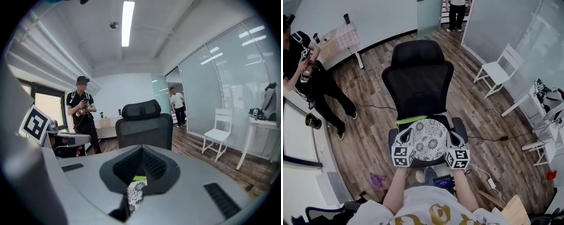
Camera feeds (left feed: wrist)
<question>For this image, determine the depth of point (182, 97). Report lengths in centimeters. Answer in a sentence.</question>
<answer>The camera sees point (182, 97) at a depth of 212.4 centimeters.</answer>
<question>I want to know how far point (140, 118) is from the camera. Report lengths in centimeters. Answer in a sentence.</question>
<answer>Seen from the camera, point (140, 118) lies at a depth of 56.8 centimeters.</answer>
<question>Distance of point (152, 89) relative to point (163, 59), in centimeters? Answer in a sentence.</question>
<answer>distance from point (163, 59) to point (152, 89) is roughly 137.3 centimeters</answer>
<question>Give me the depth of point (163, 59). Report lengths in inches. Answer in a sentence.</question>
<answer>Looking through the camera, point (163, 59) is about 84.4 inches away.</answer>
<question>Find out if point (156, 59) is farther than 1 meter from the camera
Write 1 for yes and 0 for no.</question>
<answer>1</answer>
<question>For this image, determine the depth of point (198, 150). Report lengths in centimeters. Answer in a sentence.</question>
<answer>The camera sees point (198, 150) at a depth of 98.6 centimeters.</answer>
